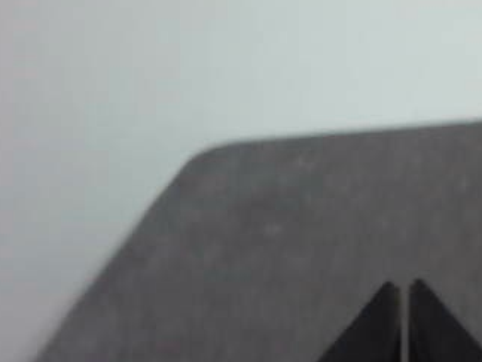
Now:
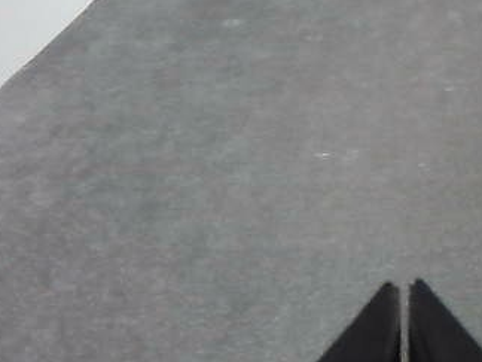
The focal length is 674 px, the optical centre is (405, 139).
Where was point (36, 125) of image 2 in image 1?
[104, 350]
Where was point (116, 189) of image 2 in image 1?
out of view
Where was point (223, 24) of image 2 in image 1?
[265, 231]
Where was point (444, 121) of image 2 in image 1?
hidden
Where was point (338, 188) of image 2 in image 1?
out of view
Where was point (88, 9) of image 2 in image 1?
[145, 218]
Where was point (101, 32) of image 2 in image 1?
[158, 243]
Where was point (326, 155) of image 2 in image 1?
out of view
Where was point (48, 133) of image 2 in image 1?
[115, 358]
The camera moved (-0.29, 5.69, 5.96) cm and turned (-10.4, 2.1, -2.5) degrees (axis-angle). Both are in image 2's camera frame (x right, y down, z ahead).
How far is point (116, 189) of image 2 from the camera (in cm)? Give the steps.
In image 1: out of view, so can't triangulate
Estimated depth ~ 35.1 cm
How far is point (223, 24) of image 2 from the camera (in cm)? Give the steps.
In image 1: (265, 231)
Lens distortion: small
Corrected for the turn = (265, 231) rotated by (10.4, -2.1, 2.5) degrees = (239, 102)
Disparity in y = 102 - 24 = 78 px
Pixels from centre = 102 - 139 = -37 px
Depth = (focal length * move down - pixels from centre * move ahead) / disparity = (674 * 5.69 - (-37) * 5.96) / 78 = (3835.06 - (-220.52)) / 78 = 4055.58 / 78 = 52.0 cm
